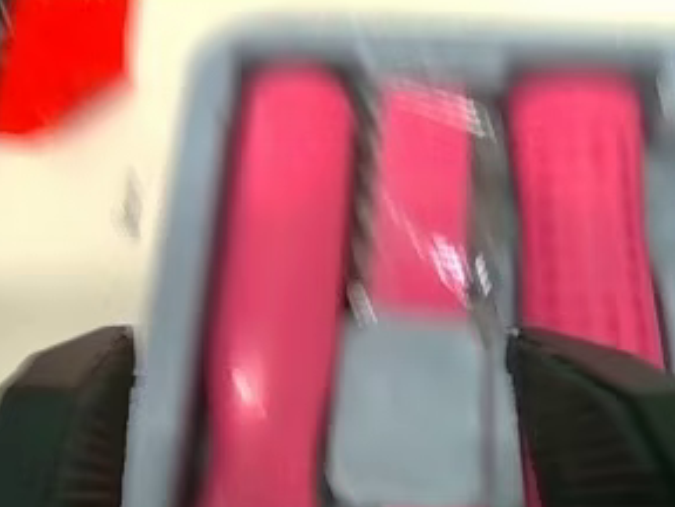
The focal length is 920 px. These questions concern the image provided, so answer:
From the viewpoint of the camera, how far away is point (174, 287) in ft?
0.498

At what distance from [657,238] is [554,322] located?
28mm

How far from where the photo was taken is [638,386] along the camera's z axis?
0.268 feet

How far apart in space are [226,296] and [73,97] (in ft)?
0.245

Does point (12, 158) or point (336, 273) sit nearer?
point (336, 273)

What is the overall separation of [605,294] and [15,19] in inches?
5.63

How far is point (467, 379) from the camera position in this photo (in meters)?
0.147

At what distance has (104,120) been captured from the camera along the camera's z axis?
0.641ft

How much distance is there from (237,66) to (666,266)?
0.271 ft

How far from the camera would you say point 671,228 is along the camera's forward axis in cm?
16.5

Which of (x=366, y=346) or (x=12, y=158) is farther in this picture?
(x=12, y=158)

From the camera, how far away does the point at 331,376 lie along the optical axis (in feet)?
0.476

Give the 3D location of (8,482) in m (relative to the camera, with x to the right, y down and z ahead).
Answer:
(-0.024, 0.017, 0.065)

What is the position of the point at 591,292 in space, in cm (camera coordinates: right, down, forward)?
(4.0, 0.6, 15.1)

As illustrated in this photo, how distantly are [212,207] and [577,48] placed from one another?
7.1 centimetres

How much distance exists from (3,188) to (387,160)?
84 mm

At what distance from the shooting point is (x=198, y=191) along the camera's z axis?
15.8cm

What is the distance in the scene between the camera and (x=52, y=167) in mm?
191

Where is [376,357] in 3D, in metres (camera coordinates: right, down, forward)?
(0.006, 0.017, 0.148)

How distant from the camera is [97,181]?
0.188m
